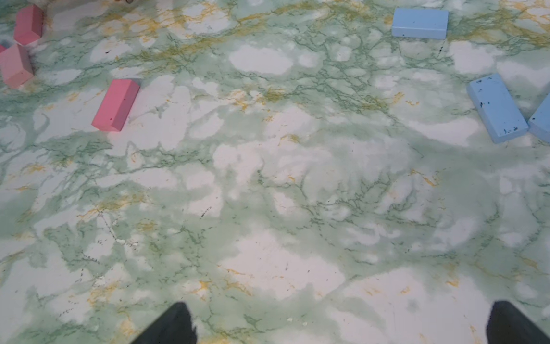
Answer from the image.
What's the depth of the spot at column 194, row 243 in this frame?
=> 33.0 centimetres
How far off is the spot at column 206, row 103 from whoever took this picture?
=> 38.8 centimetres
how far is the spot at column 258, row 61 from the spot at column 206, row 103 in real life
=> 7.6 centimetres
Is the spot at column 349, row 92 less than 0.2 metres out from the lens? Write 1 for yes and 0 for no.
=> 0
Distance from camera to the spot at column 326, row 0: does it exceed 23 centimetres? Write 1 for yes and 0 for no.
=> 1
